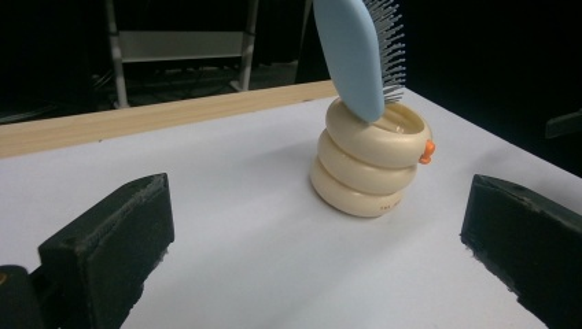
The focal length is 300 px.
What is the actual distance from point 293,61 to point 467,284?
243.9cm

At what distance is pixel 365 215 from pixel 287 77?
2.15m

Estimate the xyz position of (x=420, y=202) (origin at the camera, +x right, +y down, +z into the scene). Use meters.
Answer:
(0.152, 0.044, 0.348)

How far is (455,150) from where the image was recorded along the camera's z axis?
469 millimetres

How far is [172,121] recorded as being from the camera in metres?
0.41

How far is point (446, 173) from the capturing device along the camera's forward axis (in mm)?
409

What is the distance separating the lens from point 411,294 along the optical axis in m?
0.25

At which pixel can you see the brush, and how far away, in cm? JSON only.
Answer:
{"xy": [357, 52], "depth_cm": 19.8}

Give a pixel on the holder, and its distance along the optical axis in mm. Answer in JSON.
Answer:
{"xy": [368, 165], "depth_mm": 267}

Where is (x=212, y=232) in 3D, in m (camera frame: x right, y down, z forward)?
(-0.068, 0.059, 0.258)

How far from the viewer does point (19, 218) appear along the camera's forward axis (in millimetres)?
232

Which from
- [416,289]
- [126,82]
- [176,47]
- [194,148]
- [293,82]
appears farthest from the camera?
[293,82]

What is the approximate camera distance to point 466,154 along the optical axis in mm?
465

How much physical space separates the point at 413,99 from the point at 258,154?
0.40m

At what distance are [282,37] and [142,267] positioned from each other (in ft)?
7.96

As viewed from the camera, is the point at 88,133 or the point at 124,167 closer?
the point at 124,167

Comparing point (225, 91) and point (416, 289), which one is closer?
point (416, 289)

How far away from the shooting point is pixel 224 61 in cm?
213.3

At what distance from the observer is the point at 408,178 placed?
0.924 feet
